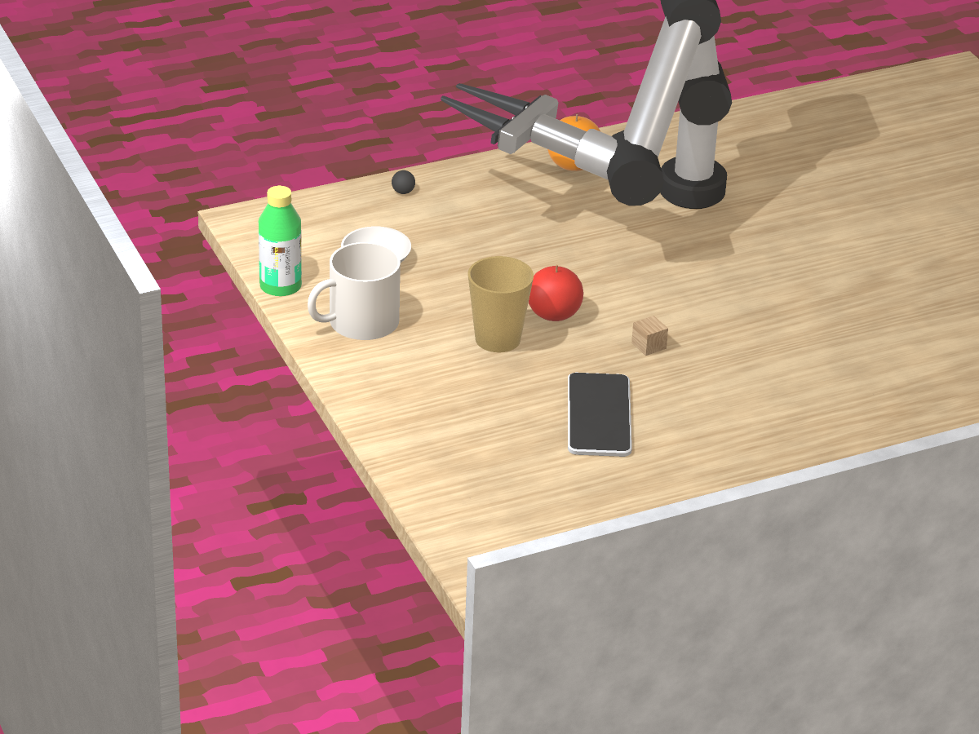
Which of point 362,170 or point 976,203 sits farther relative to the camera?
point 362,170

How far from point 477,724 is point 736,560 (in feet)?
1.117

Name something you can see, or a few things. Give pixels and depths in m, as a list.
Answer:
- phone (599, 414): 3.249 m
- cup (499, 301): 3.300 m

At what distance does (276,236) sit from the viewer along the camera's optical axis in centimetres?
338.7

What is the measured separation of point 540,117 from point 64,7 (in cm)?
219.5

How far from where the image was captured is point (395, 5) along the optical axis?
5483 millimetres

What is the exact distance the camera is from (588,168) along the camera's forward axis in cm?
344.9

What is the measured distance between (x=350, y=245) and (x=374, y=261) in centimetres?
3.9

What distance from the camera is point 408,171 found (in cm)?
363.3

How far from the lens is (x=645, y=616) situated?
3009 millimetres

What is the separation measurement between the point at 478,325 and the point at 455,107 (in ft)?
1.089

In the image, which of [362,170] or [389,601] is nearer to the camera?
[389,601]

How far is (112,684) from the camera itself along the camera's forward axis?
9.794 ft

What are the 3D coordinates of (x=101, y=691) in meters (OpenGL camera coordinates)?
(-0.437, -0.366, -3.050)

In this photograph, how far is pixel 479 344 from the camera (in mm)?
3365

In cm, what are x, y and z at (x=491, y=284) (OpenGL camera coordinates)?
(0.3, 10.3, -336.9)

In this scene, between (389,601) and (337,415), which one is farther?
(389,601)

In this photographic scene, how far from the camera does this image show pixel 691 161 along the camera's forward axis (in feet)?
11.856
